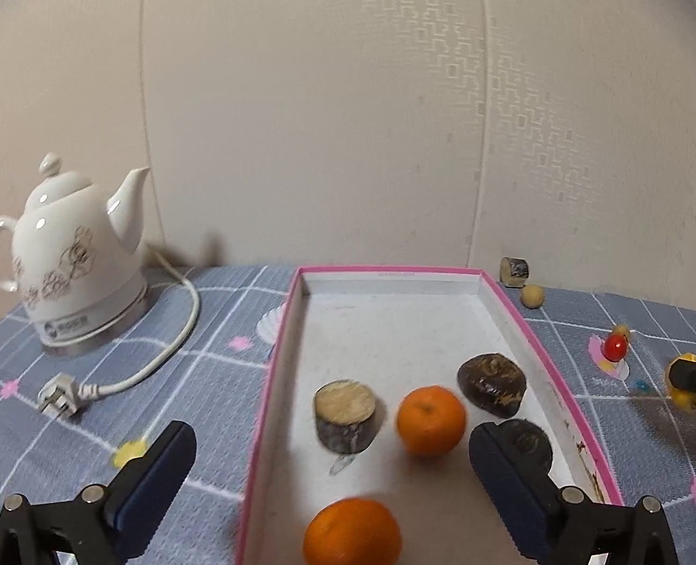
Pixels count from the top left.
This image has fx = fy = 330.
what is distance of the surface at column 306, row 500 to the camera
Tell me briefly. 5.5 inches, roughly.
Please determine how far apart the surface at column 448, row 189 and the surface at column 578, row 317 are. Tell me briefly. About 8.0 inches.
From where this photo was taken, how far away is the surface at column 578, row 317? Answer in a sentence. It's about 11.9 inches away.
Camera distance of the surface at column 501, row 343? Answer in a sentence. Its depth is about 10.2 inches.
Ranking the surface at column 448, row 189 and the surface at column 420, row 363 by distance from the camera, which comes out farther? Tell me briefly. the surface at column 448, row 189
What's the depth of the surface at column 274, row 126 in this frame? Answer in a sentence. I'd say 12.8 inches.
